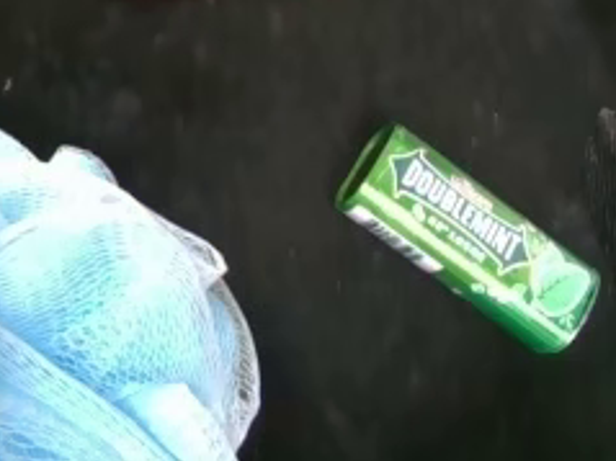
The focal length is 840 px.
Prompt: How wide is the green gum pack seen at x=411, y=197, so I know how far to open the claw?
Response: 0.030 meters

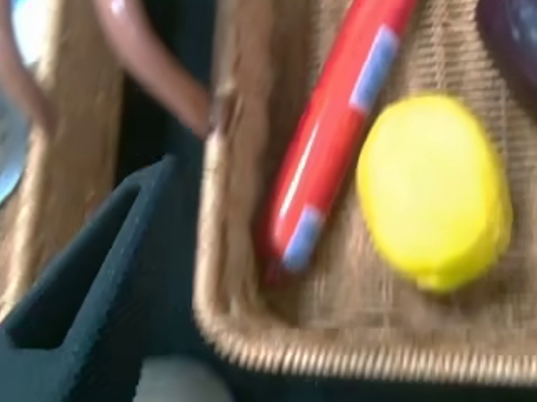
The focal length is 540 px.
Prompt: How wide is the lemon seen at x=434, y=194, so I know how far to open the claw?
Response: 0.058 meters

